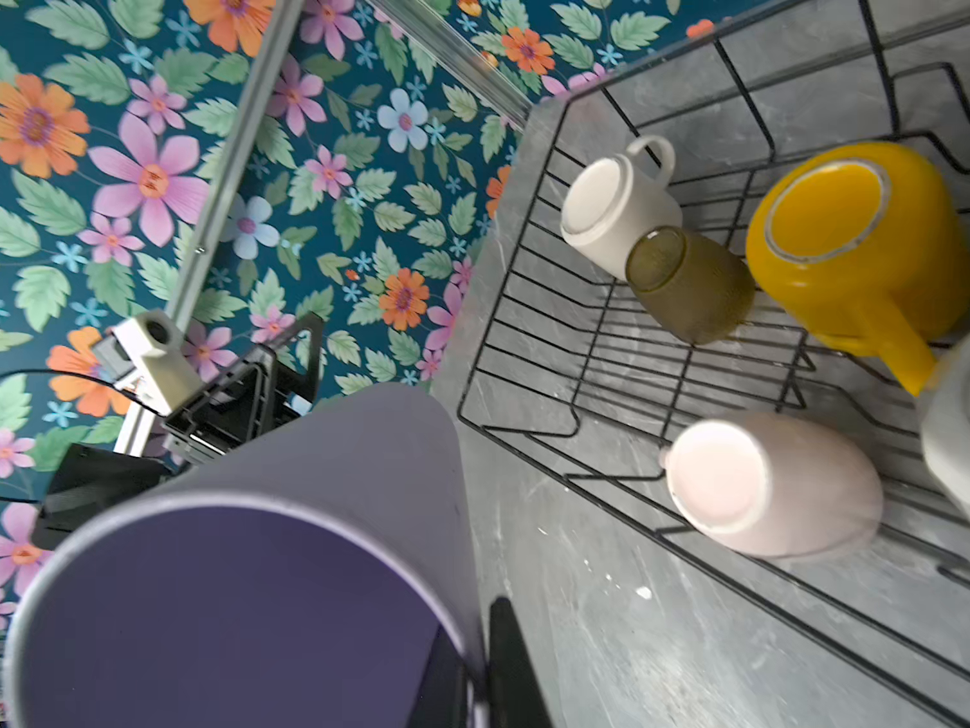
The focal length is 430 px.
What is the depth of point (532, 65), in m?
0.670
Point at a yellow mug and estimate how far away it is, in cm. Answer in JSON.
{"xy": [859, 255], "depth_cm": 20.1}
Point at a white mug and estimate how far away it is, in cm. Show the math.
Position in the image: (619, 202)
Edges: (578, 250), (674, 155)
Size in the image = sqrt((674 - 578)**2 + (250 - 155)**2) = 135 px
True size ~ 12.0 cm
Distance = focal length * true size / size in the image = 430 * 12.0 / 135 = 38.2 cm
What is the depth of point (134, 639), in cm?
8.9
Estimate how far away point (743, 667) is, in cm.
29.5
